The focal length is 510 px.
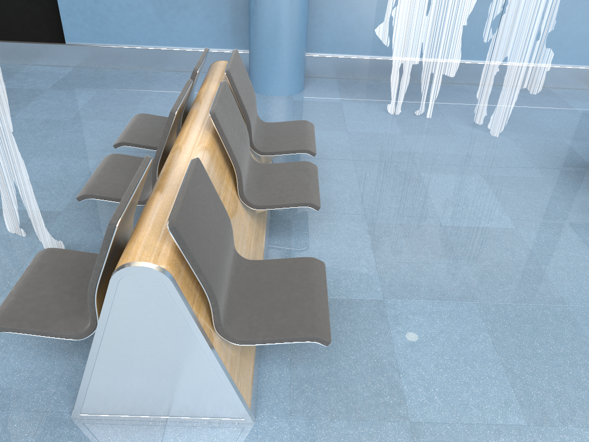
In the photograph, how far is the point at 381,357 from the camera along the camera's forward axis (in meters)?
2.37

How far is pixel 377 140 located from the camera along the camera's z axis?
174 inches

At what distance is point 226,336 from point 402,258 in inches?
57.0

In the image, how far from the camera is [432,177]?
12.8 feet

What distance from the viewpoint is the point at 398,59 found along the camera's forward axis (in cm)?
468

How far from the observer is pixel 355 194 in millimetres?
3622

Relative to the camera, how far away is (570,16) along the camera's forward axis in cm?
548

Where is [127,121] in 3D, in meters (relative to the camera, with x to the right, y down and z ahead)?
(-1.49, -0.89, 4.54)

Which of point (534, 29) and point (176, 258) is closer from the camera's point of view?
point (176, 258)

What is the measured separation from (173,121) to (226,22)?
3484mm

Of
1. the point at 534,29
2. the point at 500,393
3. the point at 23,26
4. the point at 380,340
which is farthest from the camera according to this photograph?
the point at 23,26

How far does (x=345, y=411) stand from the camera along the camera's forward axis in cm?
212

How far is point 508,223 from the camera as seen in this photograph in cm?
340

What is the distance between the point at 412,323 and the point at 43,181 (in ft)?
8.81

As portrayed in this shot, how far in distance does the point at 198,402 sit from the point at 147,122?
2157 mm

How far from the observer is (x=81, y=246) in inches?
117

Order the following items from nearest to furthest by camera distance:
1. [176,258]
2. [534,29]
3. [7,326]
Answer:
[176,258]
[7,326]
[534,29]

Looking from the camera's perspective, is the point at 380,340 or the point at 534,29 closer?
the point at 380,340

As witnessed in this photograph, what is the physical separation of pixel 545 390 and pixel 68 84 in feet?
16.6

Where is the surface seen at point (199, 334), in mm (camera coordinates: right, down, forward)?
(-331, 395, 1775)

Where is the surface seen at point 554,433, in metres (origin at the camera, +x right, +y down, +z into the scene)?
(1.06, 0.86, 2.07)

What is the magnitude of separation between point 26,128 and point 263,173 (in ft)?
8.20
